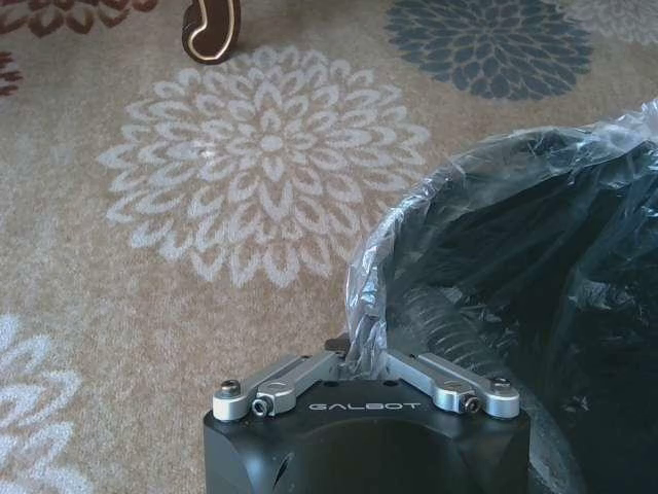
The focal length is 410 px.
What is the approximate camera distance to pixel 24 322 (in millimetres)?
424

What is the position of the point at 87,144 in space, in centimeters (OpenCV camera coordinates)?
(-33.3, -14.9, 55.2)

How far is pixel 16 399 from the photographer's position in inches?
15.17

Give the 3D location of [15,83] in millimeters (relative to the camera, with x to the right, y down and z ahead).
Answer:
(-474, -254, 605)

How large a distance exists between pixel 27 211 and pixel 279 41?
1.529ft

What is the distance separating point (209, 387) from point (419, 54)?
0.623 m

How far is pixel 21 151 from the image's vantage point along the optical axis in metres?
0.539

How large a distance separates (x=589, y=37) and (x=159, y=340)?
0.885 m

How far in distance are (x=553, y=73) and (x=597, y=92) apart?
0.077 m

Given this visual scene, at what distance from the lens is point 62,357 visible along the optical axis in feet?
1.337

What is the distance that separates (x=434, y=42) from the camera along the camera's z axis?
0.714m

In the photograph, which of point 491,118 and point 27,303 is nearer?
point 27,303

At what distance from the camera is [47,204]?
1.640 feet

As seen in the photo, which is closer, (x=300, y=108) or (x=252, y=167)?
(x=252, y=167)

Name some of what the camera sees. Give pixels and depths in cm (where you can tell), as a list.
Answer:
- curved table leg (211, 25): 60.5 cm
- trash bin (514, 268)

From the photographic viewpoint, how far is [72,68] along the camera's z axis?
63.0 cm

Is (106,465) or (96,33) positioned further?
(96,33)

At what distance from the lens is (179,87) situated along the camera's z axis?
0.620 metres
